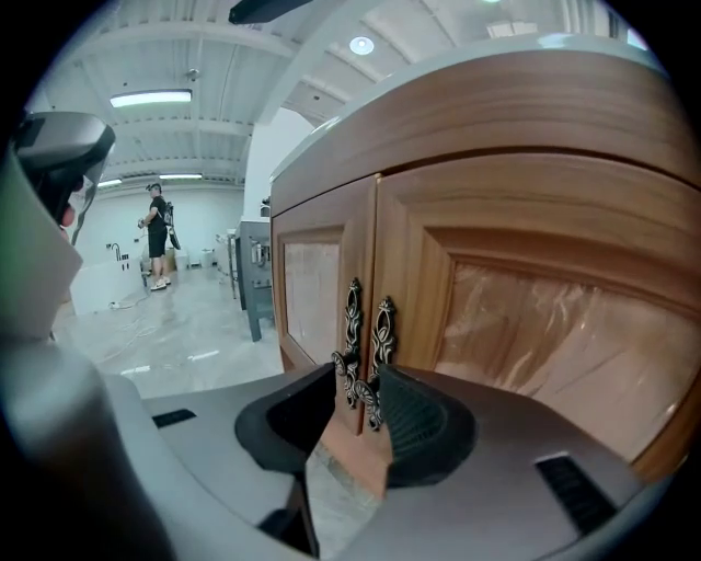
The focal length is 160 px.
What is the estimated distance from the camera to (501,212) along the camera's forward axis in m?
0.065

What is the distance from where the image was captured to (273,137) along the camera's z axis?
2.187 meters

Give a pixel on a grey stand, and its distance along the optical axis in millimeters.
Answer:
(250, 278), 949 millimeters

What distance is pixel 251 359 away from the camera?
0.830 m

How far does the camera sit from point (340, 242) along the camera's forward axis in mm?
166

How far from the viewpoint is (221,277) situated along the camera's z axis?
2.504 meters

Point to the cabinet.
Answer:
(515,121)

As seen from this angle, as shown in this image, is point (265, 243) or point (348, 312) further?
point (265, 243)

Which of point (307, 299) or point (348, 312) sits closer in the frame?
point (348, 312)

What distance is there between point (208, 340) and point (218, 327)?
0.222 meters

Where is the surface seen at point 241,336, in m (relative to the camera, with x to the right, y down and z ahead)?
(-0.854, 0.421, 1.052)

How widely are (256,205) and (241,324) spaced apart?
6.857 ft

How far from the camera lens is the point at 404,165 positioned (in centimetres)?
10.1

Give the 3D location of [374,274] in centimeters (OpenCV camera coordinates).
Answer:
(1.5, -0.5, 13.3)

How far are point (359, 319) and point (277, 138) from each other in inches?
145.06

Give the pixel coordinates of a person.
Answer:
(159, 237)

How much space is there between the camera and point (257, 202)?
7.693 ft

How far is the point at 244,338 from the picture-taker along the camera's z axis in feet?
3.409

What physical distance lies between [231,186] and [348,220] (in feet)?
20.127

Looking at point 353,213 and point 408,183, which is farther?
point 353,213
